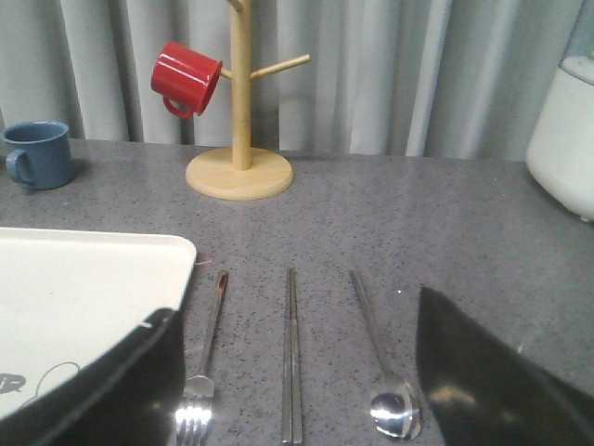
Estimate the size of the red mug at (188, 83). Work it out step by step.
True size ≈ 7.1 cm
Edge pixels: (154, 68), (211, 94)
Apparent size = √((211 − 154)² + (94 − 68)²) = 63 px
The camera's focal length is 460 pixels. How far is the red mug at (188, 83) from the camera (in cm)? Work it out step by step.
Distance = focal length × true size ÷ apparent size = 460 × 7.1 ÷ 63 = 51.8 cm
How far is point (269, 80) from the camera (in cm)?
70.2
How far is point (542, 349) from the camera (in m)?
0.394
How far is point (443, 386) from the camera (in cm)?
10.1
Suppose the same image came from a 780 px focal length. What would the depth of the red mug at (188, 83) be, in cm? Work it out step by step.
Distance = focal length × true size ÷ apparent size = 780 × 7.1 ÷ 63 = 87.9 cm
